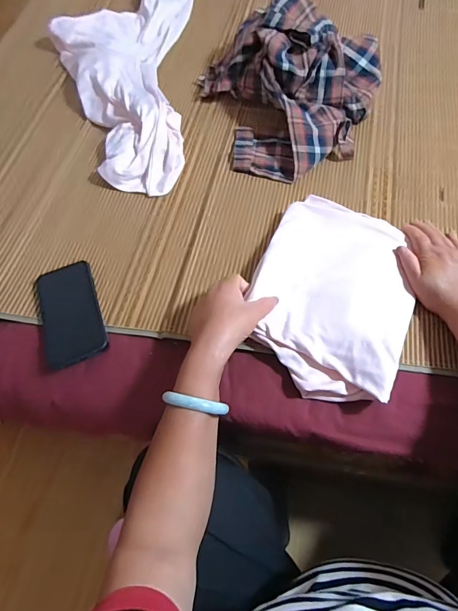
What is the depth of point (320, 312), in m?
0.51
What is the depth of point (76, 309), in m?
0.53
